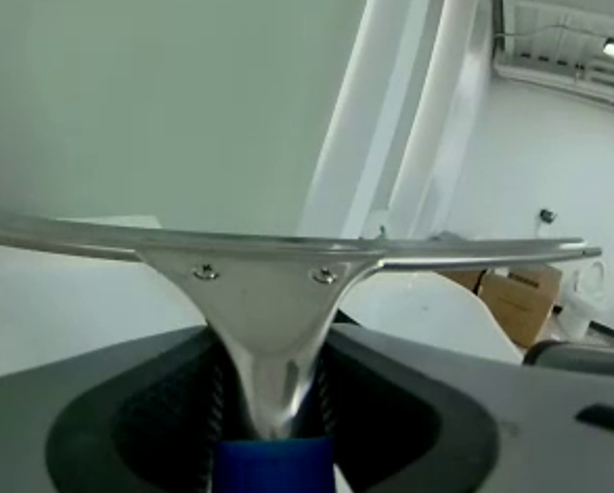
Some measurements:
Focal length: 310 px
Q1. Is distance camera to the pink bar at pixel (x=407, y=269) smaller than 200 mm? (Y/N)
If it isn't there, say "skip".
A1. skip

Q2. What is the true 3D distance from pixel (x=422, y=164) to the bar at pixel (x=223, y=248)? If it isn't there, say "skip".
A2. 2156 mm

